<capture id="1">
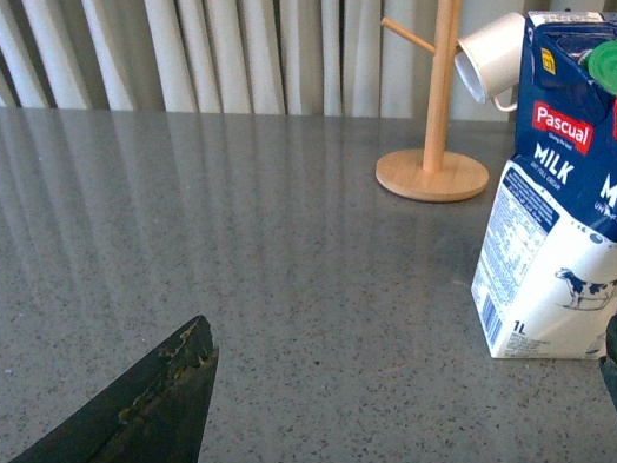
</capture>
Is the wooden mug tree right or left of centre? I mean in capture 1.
right
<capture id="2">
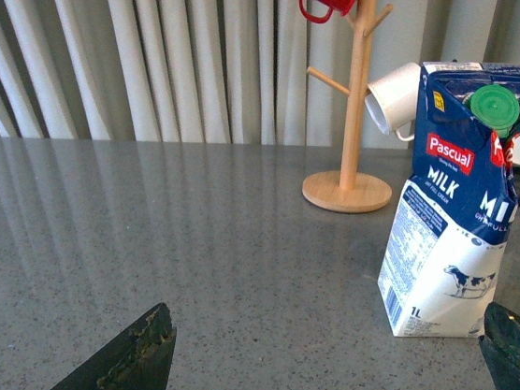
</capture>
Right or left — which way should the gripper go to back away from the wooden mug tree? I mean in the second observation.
left
